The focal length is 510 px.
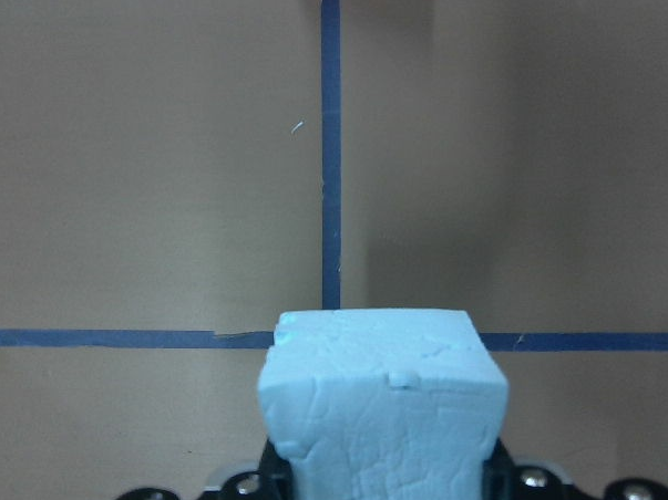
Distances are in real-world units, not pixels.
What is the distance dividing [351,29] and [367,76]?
0.03 m

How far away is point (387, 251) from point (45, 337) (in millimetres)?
195

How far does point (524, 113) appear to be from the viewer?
0.26 metres

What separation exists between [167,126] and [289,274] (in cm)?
10.2

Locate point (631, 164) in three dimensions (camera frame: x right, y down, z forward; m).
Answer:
(0.153, -0.044, 0.263)

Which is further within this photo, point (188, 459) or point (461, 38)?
point (188, 459)

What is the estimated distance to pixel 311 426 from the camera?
0.13m

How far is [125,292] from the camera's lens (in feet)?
0.93

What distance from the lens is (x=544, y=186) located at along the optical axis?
0.27m

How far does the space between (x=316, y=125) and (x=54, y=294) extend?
0.562ft

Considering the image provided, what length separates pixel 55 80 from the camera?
0.27 meters

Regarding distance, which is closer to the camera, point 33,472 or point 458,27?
point 458,27

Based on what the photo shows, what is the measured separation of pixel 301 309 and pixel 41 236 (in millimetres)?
148

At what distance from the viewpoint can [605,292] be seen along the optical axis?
0.27 meters

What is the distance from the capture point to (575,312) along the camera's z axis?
10.68 inches

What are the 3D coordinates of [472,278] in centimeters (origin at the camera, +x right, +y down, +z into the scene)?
(7.3, 1.5, 27.2)

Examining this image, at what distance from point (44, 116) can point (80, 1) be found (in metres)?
0.06

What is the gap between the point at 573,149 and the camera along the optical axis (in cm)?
26.4

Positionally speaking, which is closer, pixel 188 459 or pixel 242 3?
pixel 242 3

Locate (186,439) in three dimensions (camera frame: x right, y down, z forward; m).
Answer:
(-0.082, 0.106, 0.288)

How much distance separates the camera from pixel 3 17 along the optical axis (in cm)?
27.2
